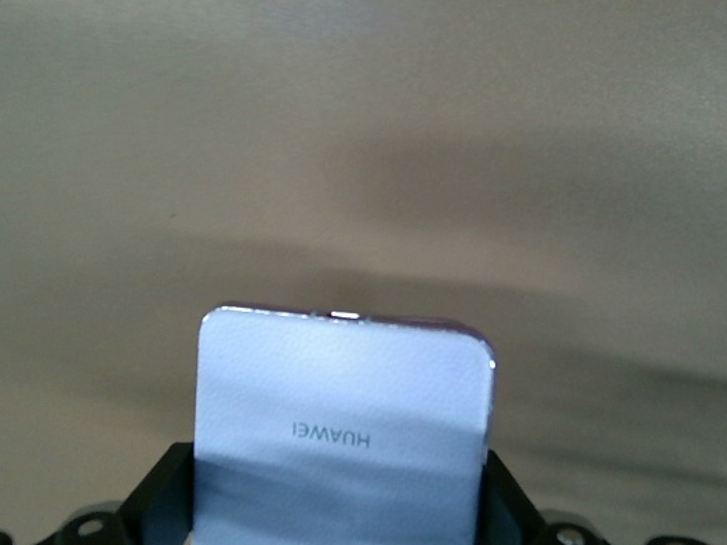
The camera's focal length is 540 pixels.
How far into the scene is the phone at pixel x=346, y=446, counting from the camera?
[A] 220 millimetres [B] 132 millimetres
[B]
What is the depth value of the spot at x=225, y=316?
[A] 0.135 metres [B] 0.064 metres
[A]
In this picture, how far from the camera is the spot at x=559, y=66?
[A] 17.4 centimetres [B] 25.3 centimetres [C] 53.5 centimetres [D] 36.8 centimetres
[A]
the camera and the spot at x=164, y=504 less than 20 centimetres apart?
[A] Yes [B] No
[A]
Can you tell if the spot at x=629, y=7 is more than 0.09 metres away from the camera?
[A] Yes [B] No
[A]
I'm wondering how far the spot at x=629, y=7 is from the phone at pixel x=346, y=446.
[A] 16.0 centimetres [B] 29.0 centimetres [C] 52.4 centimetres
[A]
